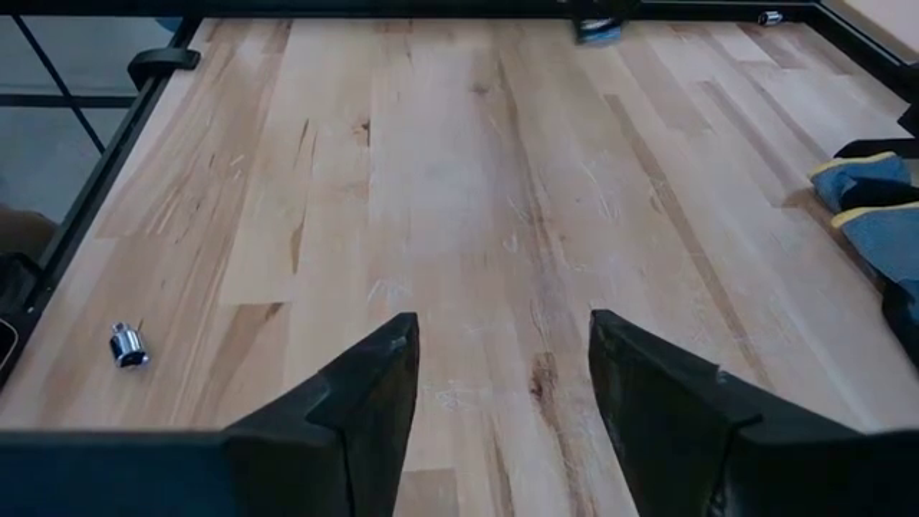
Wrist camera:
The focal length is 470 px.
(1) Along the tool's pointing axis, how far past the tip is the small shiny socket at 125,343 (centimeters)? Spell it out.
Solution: twelve centimetres
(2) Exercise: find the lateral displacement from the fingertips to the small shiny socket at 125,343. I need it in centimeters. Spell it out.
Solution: nineteen centimetres to the left
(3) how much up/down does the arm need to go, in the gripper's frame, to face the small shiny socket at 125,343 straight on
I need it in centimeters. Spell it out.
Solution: eight centimetres down
